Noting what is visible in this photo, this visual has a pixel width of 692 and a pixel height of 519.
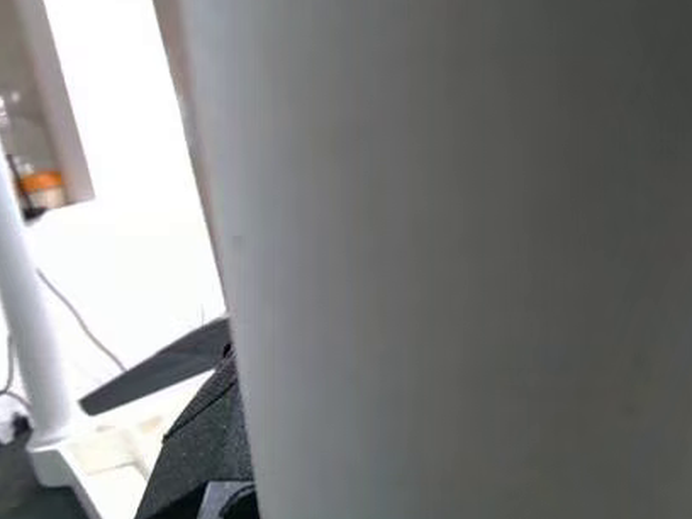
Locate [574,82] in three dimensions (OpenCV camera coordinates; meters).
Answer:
(0.014, -0.011, 0.042)

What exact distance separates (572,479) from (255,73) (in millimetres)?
39

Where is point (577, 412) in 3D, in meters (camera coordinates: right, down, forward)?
(0.017, 0.011, 0.051)

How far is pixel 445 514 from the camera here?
0.057 m

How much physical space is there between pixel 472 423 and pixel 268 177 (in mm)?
24

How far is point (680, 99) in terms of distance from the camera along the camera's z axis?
4.2 cm

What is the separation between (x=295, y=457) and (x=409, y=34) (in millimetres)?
36

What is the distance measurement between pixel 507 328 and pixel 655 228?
0.012 metres

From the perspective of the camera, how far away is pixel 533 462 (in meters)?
0.053

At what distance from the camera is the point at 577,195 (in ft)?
0.145

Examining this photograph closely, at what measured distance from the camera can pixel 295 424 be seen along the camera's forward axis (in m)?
0.058

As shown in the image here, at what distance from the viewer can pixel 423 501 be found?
0.186 ft

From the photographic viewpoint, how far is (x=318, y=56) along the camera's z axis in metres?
0.045

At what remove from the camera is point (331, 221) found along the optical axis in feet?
0.161

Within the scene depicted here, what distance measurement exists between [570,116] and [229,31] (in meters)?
0.024

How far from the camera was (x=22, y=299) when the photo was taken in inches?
22.78

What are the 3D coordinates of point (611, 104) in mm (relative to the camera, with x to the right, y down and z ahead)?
(17, -10, 42)

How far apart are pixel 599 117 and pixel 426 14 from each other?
13mm
